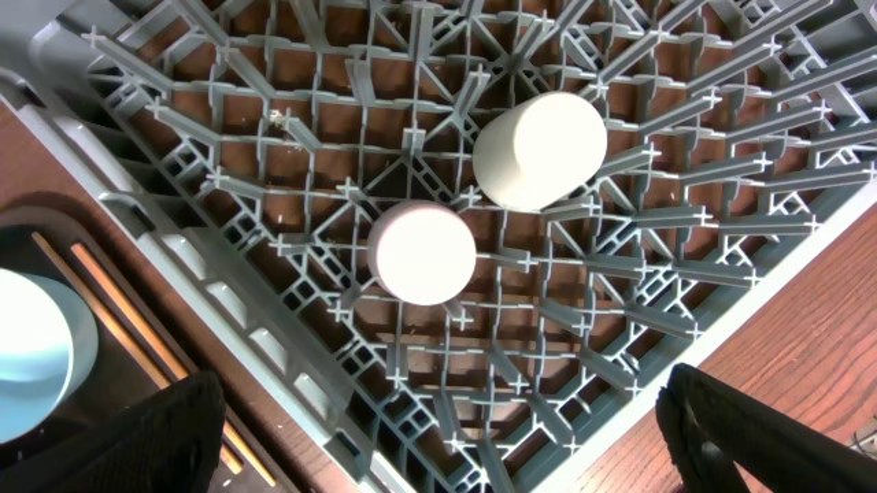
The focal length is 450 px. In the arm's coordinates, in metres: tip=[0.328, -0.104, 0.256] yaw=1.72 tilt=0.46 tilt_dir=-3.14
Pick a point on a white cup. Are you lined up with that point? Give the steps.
White cup: at (540, 145)
Spot straight below the gripper: (412, 298)
Offset right in the image ≈ 0.071 m
Offset up in the image ≈ 0.096 m
Image right, in the arm's axes = (cos(yaw), sin(yaw)) = (cos(1.72), sin(1.72)) = (-0.149, 0.989)
Image up, in the arm's axes = (-sin(yaw), cos(yaw)) = (-0.989, -0.149)
Move = offset right × image right + offset up × image up = 0.071 × (-0.149, 0.989) + 0.096 × (-0.989, -0.149) = (-0.106, 0.056) m
New position = tip + move = (0.328, -0.104) + (-0.106, 0.056) = (0.222, -0.048) m
Distance to move = √((-0.106)² + 0.056²) = 0.120 m
Lined up (within 0.02 m)? 0.120 ≥ 0.02, so no
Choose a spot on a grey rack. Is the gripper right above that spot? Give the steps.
Grey rack: at (680, 260)
Spot straight below the gripper: (412, 298)
Offset right in the image ≈ 0.215 m
Offset up in the image ≈ 0.029 m
Image right, in the arm's axes = (cos(yaw), sin(yaw)) = (cos(1.72), sin(1.72)) = (-0.149, 0.989)
Image up, in the arm's axes = (-sin(yaw), cos(yaw)) = (-0.989, -0.149)
Move = offset right × image right + offset up × image up = 0.215 × (-0.149, 0.989) + 0.029 × (-0.989, -0.149) = (-0.061, 0.208) m
New position = tip + move = (0.328, -0.104) + (-0.061, 0.208) = (0.267, 0.104) m
Distance to move = √((-0.061)² + 0.208²) = 0.217 m
Lined up (within 0.02 m)? 0.217 ≥ 0.02, so no
